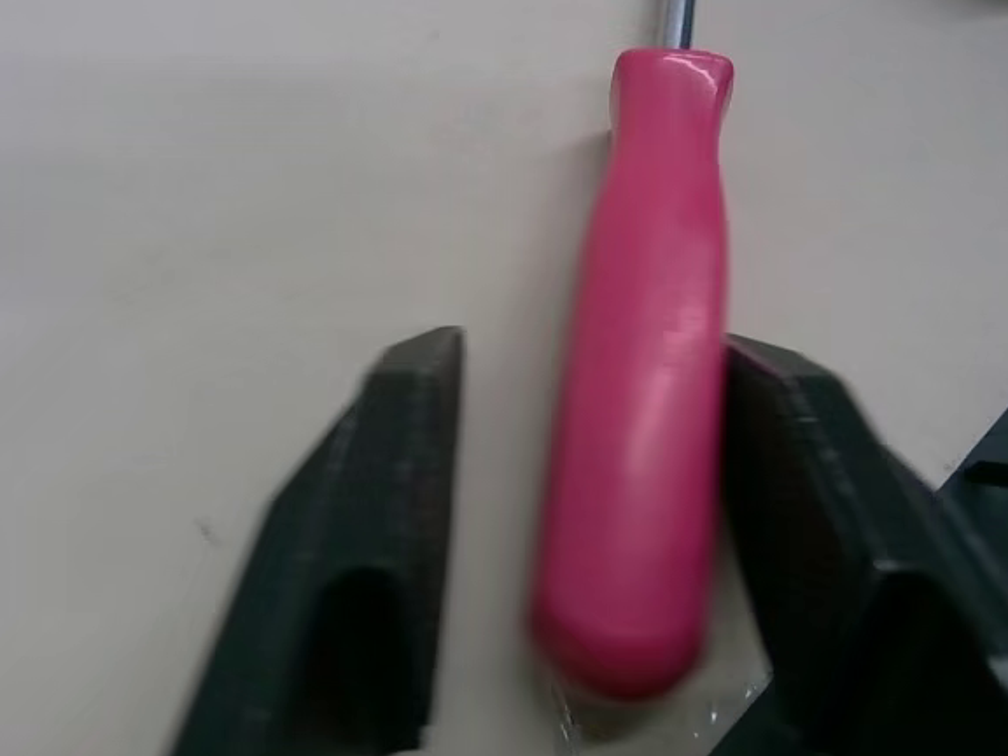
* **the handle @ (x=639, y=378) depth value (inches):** 3
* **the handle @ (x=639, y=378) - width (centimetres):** 2
